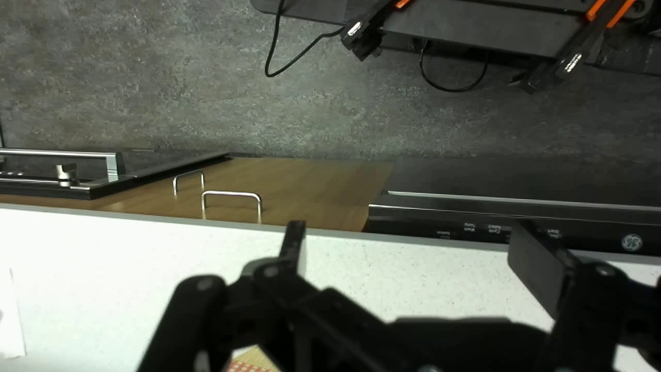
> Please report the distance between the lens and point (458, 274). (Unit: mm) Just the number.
452
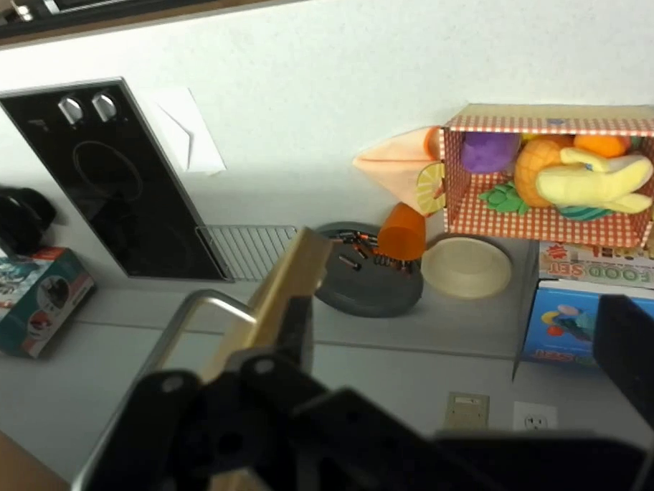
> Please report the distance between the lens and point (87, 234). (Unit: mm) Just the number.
1256
